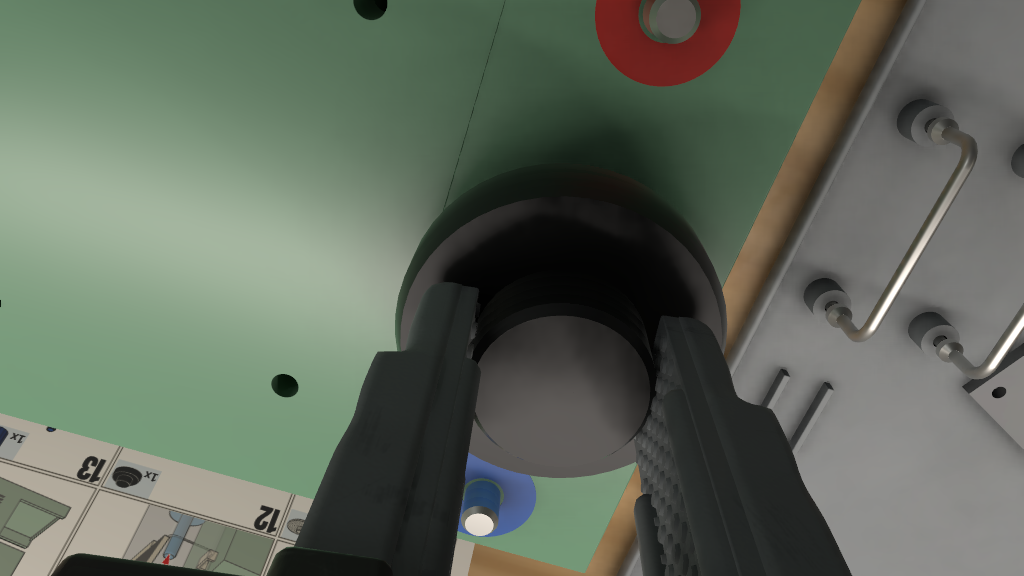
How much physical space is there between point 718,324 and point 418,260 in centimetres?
6.2

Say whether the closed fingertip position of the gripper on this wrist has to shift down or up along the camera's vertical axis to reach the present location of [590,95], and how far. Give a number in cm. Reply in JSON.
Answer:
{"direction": "up", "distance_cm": 5.7}

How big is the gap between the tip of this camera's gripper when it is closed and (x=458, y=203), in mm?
38

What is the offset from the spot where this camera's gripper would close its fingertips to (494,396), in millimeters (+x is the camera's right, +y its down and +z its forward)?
(-13, 5, -13)

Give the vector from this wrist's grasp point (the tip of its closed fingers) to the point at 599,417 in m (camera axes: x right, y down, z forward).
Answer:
(0.007, 0.010, -0.012)

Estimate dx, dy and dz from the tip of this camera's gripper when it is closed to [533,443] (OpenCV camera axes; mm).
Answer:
(-5, 15, -9)

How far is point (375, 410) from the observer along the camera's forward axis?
0.104 metres

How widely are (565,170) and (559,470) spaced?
0.067 meters

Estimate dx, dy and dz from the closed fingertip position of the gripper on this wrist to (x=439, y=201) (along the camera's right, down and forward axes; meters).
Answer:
(-0.027, -0.035, 0.023)

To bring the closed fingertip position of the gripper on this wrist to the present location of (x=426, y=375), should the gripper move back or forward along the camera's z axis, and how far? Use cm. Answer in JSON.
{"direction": "back", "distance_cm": 4.0}

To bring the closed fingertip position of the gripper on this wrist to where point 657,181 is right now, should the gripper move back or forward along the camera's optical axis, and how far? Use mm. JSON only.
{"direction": "forward", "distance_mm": 19}

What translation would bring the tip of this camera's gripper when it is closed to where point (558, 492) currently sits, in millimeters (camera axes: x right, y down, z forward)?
(3, 42, 57)

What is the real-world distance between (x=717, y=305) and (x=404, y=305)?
6.3 cm

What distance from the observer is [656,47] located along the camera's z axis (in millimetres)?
159

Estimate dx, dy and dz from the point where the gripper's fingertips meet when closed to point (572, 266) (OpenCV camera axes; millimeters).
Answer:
(2, -19, -6)

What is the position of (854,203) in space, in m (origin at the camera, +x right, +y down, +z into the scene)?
(0.177, -0.044, 0.387)

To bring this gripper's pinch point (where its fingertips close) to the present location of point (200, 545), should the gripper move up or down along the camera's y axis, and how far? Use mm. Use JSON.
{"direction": "down", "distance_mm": 98}

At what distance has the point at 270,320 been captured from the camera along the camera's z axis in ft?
0.625

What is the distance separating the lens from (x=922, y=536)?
47.3 centimetres

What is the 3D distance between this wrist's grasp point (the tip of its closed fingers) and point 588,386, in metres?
0.016
